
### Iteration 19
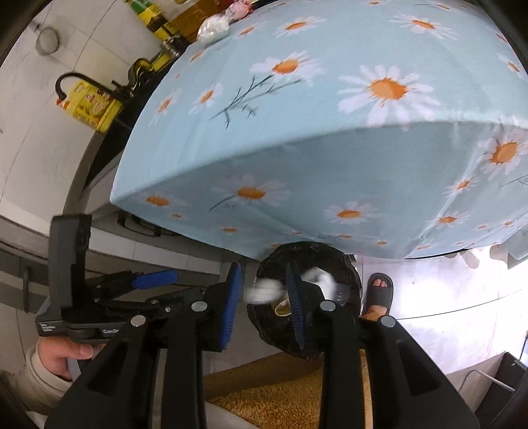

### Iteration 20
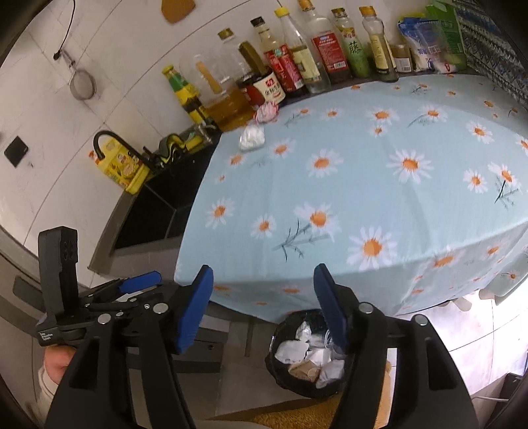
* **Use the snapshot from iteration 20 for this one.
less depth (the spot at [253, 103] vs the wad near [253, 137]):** the wad near [253, 137]
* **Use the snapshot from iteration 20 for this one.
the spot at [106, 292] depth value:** 18 cm
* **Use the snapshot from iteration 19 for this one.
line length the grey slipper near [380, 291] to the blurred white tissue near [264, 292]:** 57 cm
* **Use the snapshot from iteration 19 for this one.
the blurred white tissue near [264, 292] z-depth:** 45 cm
